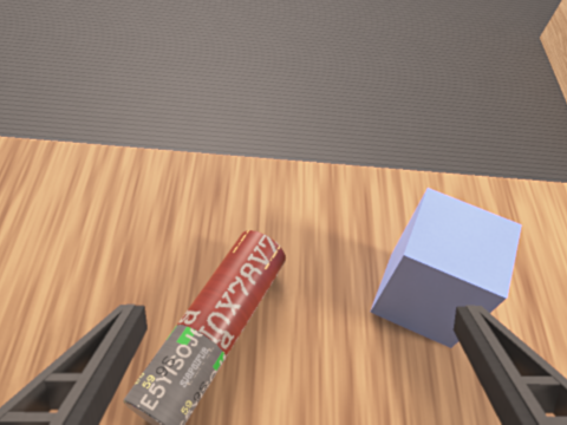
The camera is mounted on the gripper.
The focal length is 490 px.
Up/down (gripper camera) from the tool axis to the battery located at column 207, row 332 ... Down.
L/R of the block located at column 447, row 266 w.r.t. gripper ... Right.
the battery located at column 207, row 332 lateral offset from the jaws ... 2.7 cm to the left.
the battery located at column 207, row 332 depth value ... 14.4 cm.
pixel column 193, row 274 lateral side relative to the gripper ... Left.
